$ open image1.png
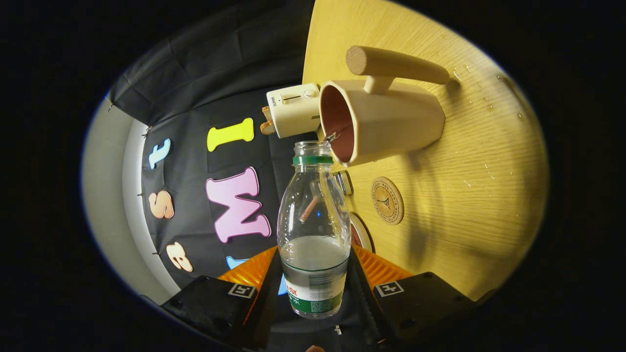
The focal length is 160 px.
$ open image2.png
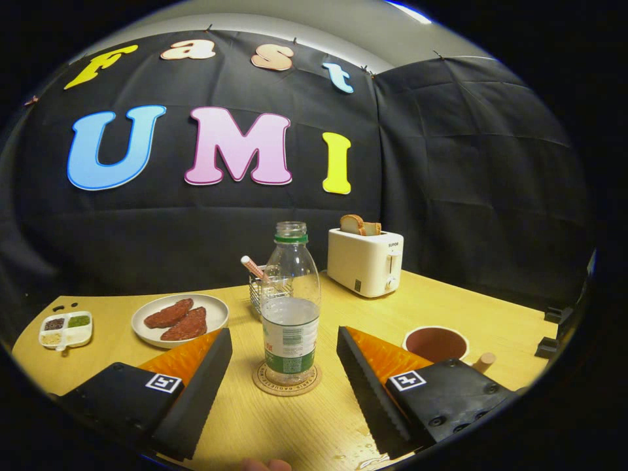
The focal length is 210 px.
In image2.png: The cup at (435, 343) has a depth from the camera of 0.190m.
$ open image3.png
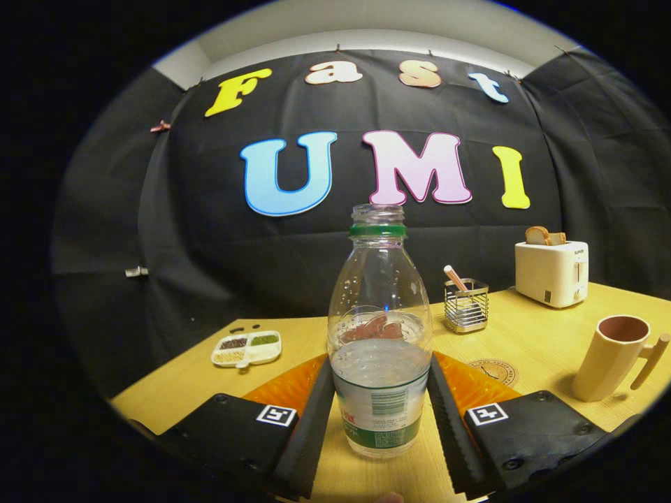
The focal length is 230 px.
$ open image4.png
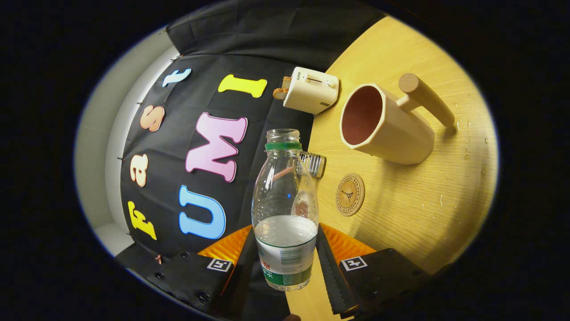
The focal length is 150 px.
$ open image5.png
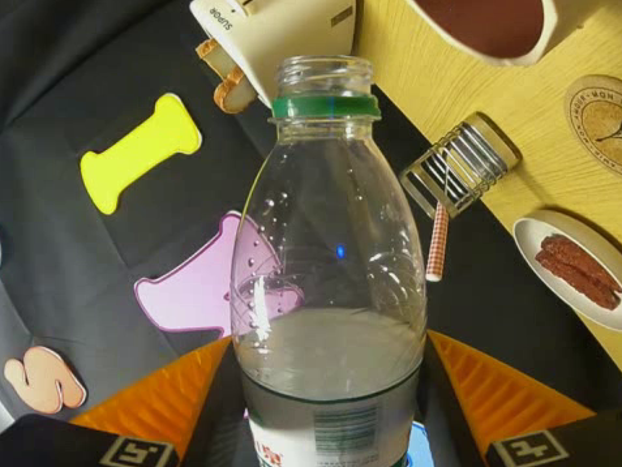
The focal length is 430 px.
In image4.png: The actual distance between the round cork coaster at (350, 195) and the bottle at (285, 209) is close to 0.207m.
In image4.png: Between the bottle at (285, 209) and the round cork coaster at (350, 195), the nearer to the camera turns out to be the bottle.
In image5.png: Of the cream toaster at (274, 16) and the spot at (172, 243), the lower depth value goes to the cream toaster at (274, 16).
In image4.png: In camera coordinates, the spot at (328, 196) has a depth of 0.351m.
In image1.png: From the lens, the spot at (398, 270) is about 0.086m away.
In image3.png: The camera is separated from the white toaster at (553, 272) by 0.336m.
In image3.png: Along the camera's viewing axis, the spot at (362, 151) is 0.663m out.
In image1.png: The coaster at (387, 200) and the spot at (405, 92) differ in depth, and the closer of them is the spot at (405, 92).
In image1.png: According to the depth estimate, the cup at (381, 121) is 0.092m from the camera.
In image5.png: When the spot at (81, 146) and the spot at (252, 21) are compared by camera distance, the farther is the spot at (81, 146).
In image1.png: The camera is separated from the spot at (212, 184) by 0.698m.
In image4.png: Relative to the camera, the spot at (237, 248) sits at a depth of 0.091m.
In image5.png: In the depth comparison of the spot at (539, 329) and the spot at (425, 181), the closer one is the spot at (425, 181).
